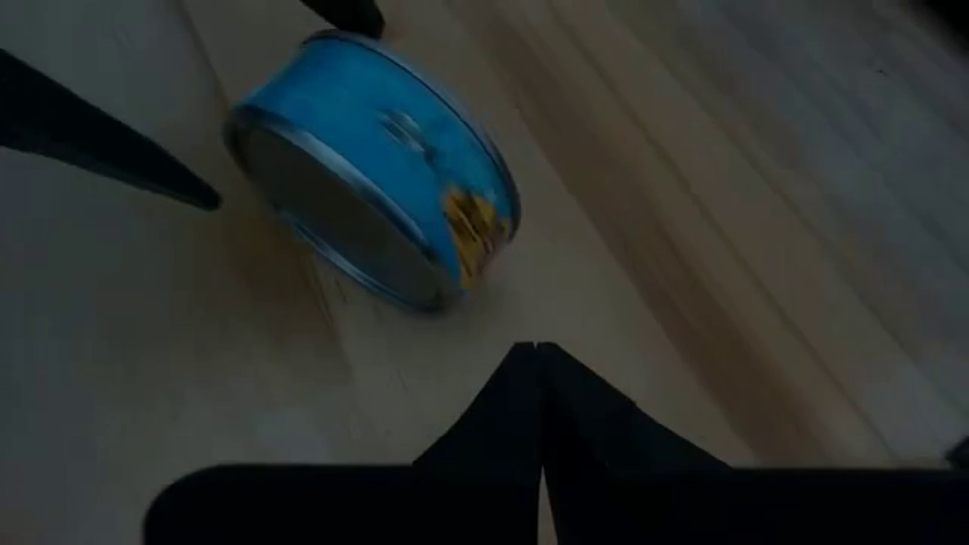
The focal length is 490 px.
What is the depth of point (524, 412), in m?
0.071
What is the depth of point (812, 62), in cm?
25.9
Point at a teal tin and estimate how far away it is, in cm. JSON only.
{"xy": [368, 158], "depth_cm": 11.4}
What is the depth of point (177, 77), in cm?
20.9
